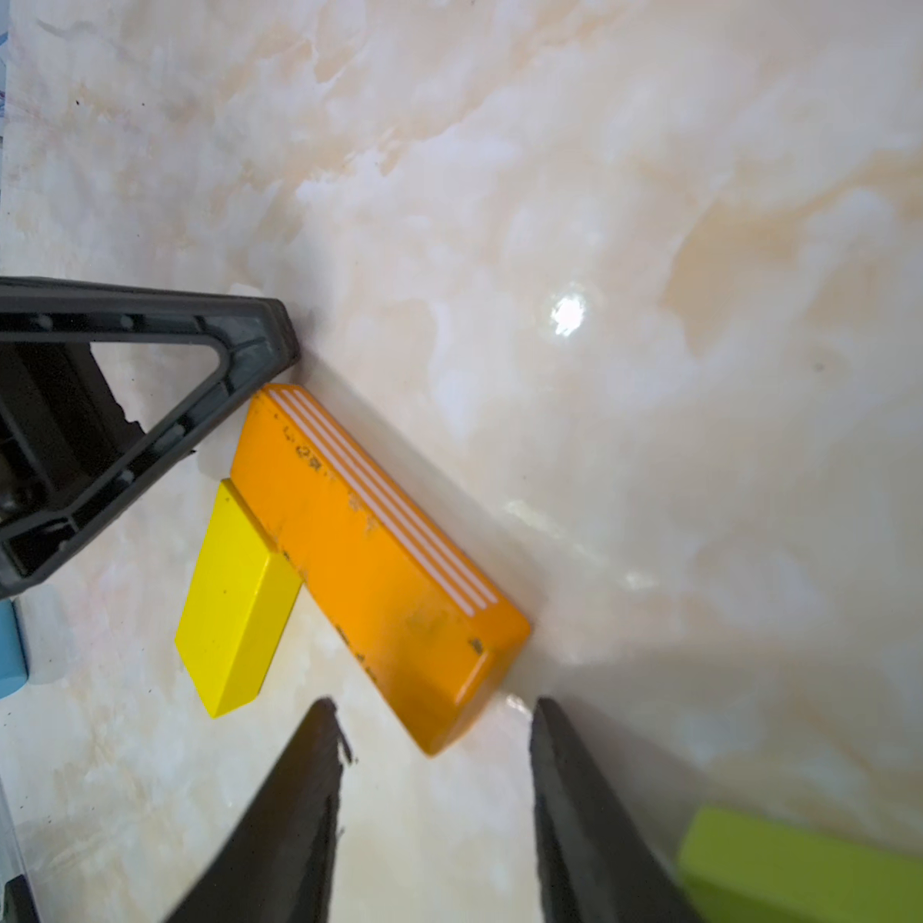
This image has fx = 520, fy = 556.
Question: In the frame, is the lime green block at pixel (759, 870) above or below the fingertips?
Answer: below

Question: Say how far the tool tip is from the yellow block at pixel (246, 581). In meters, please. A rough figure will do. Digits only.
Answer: 0.07

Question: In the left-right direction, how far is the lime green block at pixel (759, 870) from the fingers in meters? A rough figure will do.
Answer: right: 0.04

